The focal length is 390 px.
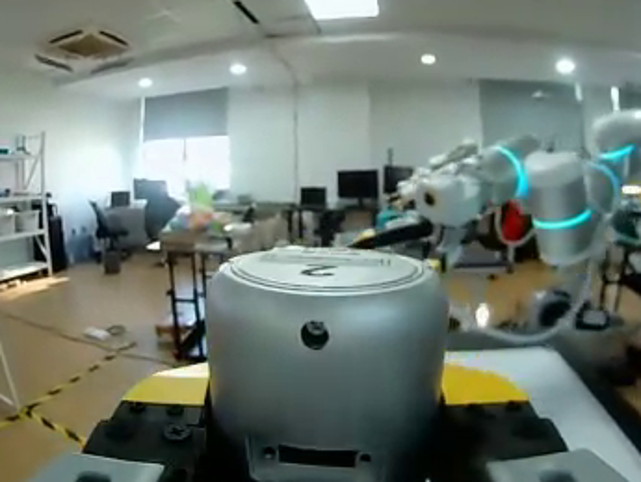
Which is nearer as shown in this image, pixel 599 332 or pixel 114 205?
pixel 599 332

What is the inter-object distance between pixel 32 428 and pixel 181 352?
1148 millimetres

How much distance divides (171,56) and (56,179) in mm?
2331

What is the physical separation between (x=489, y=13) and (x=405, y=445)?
3.869 metres

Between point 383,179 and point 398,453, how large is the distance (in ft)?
16.213

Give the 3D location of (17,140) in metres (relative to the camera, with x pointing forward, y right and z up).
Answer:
(3.691, -3.766, 1.108)

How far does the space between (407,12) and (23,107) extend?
4.623 metres

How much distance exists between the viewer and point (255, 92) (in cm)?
504.2

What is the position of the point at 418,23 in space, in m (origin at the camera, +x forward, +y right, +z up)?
(3.337, 0.963, 2.107)

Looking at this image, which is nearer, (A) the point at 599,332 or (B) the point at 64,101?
(A) the point at 599,332

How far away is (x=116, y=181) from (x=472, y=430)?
6.300 metres

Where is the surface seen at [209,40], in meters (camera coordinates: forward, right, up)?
(3.701, -1.218, 2.117)

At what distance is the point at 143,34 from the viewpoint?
129.86 inches

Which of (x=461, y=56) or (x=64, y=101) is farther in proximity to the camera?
(x=64, y=101)

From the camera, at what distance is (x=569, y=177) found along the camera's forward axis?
0.513m

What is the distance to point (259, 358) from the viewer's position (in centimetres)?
7.2

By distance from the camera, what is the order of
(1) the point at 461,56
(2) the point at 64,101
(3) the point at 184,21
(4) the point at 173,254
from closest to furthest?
1. (4) the point at 173,254
2. (3) the point at 184,21
3. (1) the point at 461,56
4. (2) the point at 64,101

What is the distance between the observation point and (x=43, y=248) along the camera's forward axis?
401.3cm

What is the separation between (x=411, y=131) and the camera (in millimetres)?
4906

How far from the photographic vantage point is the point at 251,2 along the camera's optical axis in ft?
9.471

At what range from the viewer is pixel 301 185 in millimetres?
5166

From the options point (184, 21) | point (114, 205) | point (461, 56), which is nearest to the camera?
point (184, 21)

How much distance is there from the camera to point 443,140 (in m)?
4.859
